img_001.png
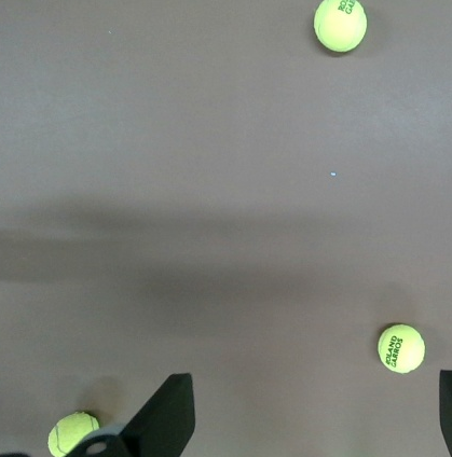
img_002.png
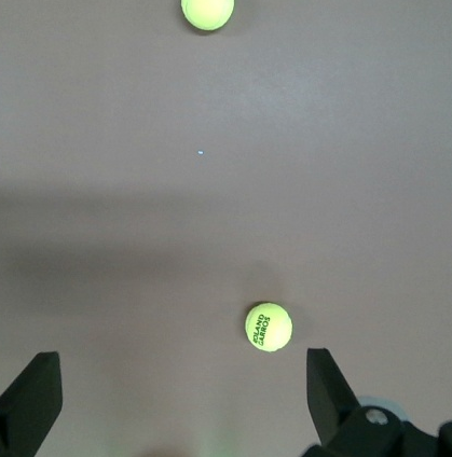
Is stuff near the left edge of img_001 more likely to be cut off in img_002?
yes
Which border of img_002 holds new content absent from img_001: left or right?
right
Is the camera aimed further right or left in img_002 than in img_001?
right
